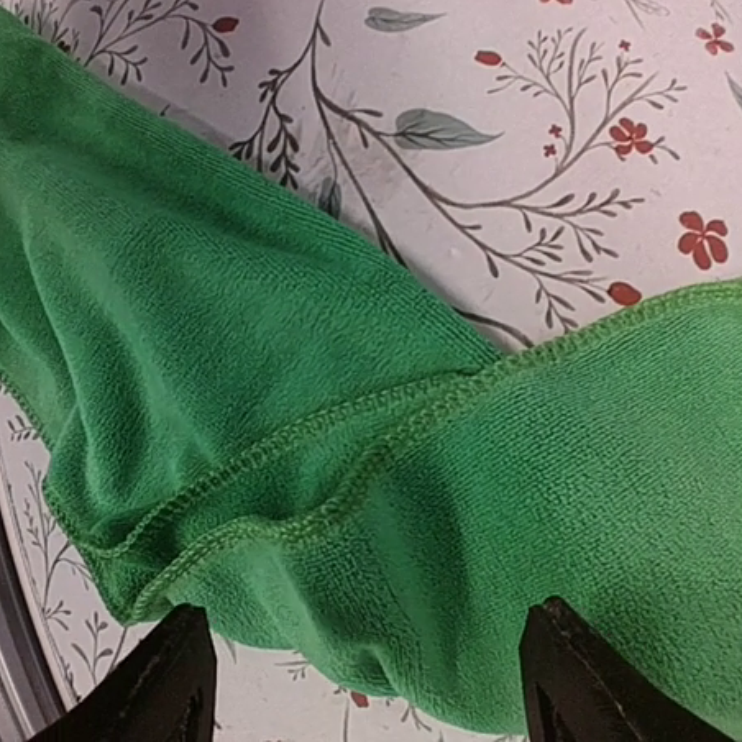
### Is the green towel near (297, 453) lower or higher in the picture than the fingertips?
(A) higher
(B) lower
A

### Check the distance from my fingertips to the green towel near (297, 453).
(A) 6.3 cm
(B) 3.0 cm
A

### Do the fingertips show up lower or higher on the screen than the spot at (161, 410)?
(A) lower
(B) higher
A

